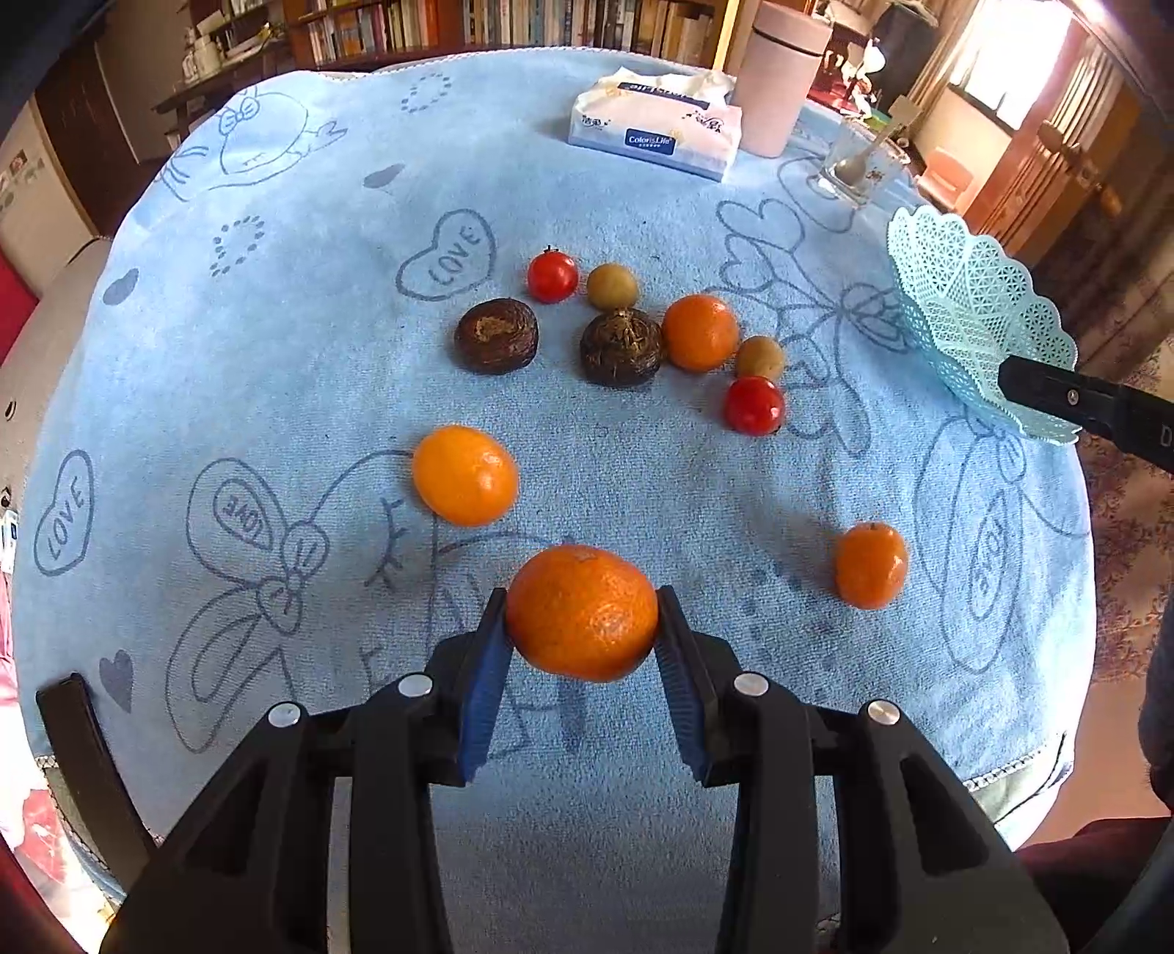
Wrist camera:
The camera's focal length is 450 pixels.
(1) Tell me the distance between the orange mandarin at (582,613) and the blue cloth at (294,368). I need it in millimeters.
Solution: Approx. 207 millimeters
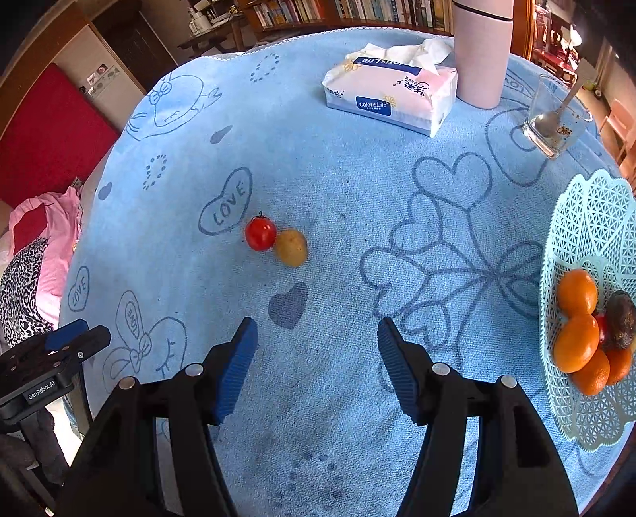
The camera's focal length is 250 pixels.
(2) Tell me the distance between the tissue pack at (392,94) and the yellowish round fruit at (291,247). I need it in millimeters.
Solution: Approx. 164 millimeters
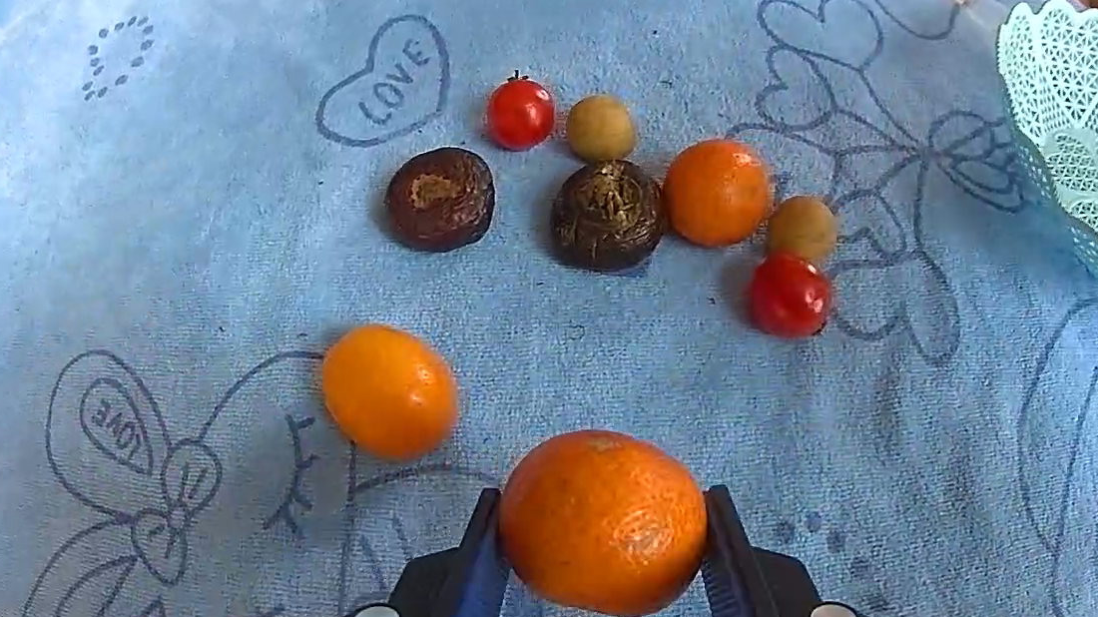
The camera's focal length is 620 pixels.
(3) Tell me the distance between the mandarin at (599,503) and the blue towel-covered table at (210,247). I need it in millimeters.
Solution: Approx. 198 millimeters
